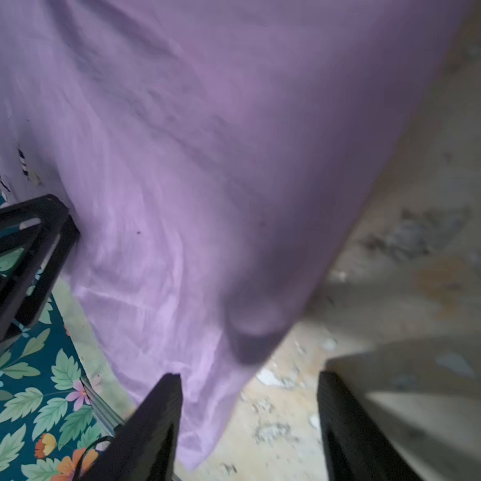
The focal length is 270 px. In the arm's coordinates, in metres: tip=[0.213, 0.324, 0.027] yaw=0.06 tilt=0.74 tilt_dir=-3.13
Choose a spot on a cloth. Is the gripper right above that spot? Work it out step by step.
Cloth: at (210, 124)
Going straight down, the gripper lands at: (266, 359)
Offset right in the image ≈ -0.018 m
Offset up in the image ≈ 0.080 m
Image right, in the arm's axes = (cos(yaw), sin(yaw)) = (cos(0.06), sin(0.06)) = (0.998, 0.060)
Image up, in the arm's axes = (-sin(yaw), cos(yaw)) = (-0.060, 0.998)
Move = offset right × image right + offset up × image up = -0.018 × (0.998, 0.060) + 0.080 × (-0.060, 0.998) = (-0.023, 0.079) m
Target = tip + move = (0.213, 0.324) + (-0.023, 0.079) = (0.190, 0.403) m
Distance to move = √((-0.023)² + 0.079²) = 0.082 m
Lined up (within 0.02 m)? 0.082 ≥ 0.02, so no
